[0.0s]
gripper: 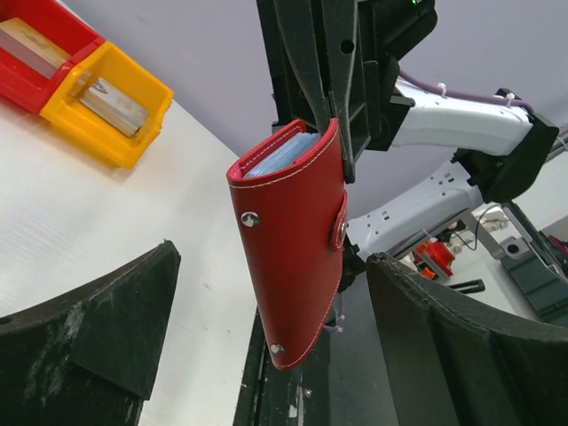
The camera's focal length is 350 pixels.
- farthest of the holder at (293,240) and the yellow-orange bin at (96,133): the yellow-orange bin
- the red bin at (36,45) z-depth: 48 cm
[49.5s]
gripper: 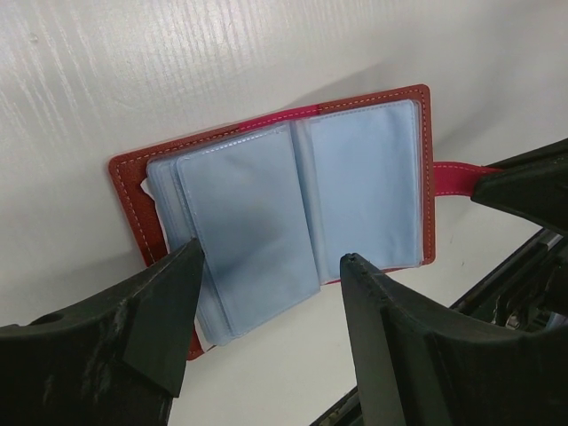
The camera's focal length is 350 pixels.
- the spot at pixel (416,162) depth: 18 cm
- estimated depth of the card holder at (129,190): 14 cm
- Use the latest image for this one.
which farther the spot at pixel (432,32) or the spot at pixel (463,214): the spot at pixel (463,214)
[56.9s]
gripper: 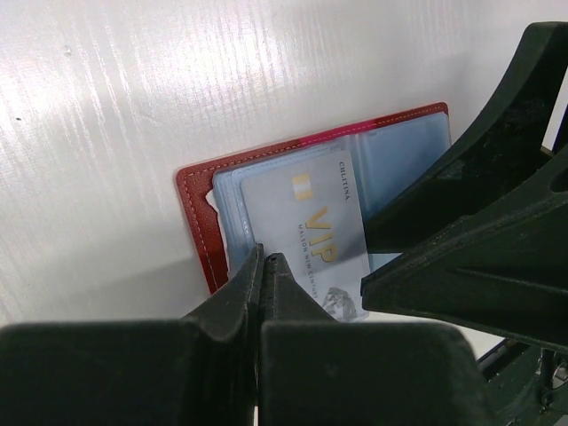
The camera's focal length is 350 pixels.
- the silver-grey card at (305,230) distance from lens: 16 cm
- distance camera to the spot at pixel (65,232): 12 cm
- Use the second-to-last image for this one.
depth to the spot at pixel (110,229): 14 cm
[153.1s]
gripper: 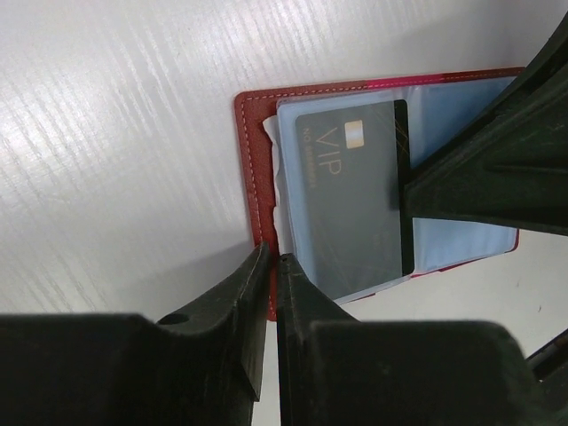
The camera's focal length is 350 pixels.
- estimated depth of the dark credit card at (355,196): 16 cm
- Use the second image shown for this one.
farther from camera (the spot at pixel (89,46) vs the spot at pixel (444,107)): the spot at pixel (444,107)
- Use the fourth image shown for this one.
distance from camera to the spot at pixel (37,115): 12 cm
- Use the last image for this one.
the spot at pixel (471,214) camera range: 15 cm
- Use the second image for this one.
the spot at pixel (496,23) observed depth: 25 cm
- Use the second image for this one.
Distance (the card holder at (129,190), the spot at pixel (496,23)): 28 cm
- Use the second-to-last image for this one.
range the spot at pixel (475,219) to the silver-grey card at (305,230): 7 cm
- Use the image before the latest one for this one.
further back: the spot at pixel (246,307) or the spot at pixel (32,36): the spot at pixel (32,36)
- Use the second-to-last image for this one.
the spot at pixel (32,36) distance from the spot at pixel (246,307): 11 cm
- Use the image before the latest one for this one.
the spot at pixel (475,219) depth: 12 cm
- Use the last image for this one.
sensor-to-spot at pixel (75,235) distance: 13 cm
